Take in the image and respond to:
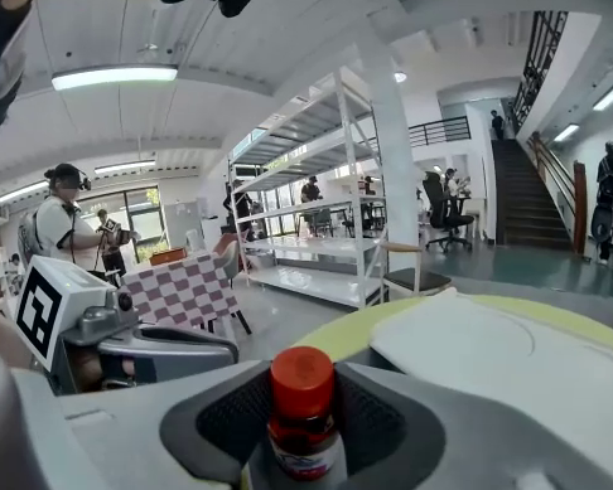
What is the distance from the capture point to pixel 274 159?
2.746m

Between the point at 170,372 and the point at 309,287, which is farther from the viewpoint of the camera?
the point at 309,287

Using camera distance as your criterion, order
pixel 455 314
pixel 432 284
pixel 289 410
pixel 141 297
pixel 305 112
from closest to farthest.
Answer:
1. pixel 289 410
2. pixel 455 314
3. pixel 141 297
4. pixel 432 284
5. pixel 305 112

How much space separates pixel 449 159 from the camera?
484.1 cm

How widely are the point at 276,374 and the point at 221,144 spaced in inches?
182.17

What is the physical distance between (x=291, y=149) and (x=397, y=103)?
1434 mm

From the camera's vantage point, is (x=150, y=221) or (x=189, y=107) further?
(x=150, y=221)

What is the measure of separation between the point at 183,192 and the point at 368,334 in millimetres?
5780

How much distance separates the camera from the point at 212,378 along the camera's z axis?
0.213 feet

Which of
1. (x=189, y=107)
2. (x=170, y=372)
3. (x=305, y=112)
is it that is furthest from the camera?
(x=189, y=107)

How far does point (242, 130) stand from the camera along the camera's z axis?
313.9 cm

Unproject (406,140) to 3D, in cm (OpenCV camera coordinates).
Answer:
(84.0, -90.6, 143.5)

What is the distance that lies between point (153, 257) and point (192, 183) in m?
4.614

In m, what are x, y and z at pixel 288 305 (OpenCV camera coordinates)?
(-0.197, 0.644, 1.957)

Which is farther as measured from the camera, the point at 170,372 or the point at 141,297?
the point at 141,297

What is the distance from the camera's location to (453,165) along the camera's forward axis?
15.732 feet

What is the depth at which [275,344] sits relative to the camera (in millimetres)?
1311

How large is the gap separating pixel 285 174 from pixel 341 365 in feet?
7.297

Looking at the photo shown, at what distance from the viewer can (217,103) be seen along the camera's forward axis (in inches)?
96.44

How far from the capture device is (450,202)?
2217 mm

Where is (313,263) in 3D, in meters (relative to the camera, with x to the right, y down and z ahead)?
(0.097, 0.264, 2.665)

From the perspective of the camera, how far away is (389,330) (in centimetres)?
14.9

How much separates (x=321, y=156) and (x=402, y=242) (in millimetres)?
1029
